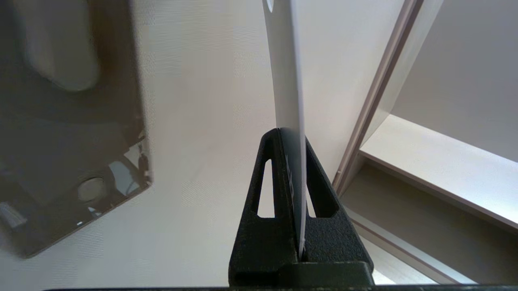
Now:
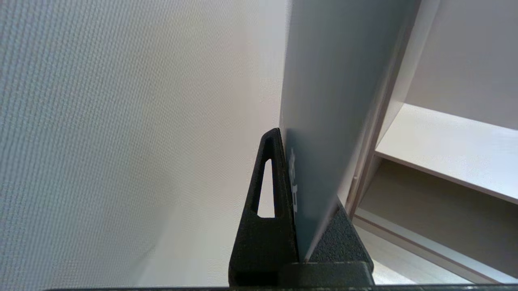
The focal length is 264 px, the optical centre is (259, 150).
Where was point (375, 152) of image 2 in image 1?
[360, 151]
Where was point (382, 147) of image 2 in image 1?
[365, 148]
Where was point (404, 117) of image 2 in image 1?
[389, 126]
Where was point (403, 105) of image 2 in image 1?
[388, 115]
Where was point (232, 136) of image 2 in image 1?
[269, 83]
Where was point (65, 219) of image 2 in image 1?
[187, 94]
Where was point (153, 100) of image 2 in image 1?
[240, 37]
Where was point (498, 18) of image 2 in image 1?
[477, 49]
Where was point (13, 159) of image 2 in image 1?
[184, 45]
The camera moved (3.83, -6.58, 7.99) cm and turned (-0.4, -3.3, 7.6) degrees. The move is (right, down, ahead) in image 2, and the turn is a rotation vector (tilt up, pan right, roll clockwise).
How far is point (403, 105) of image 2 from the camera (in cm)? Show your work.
In image 1: (388, 115)
Lens distortion: small
With the camera's turn undone = (388, 115) rotated by (0.4, 3.3, -7.6) degrees = (401, 94)
Disparity in y = 94 − 105 = -11 px
Pixels from centre = 94 − 150 = -56 px
Depth = (focal length × move down − pixels from centre × move ahead) / disparity = (264 × (-6.58) − (-56) × 7.99) / (-11) = (-1737.12 − (-447.44)) / (-11) = -1289.68 / (-11) = 117.2 cm
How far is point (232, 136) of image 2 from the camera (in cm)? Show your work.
In image 1: (269, 83)
Lens distortion: small
With the camera's turn undone = (269, 83) rotated by (0.4, 3.3, -7.6) degrees = (275, 79)
Disparity in y = 79 − 136 = -57 px
Pixels from centre = 79 − 150 = -71 px
Depth = (focal length × move down − pixels from centre × move ahead) / disparity = (264 × (-6.58) − (-71) × 7.99) / (-57) = (-1737.12 − (-567.29)) / (-57) = -1169.83 / (-57) = 20.5 cm
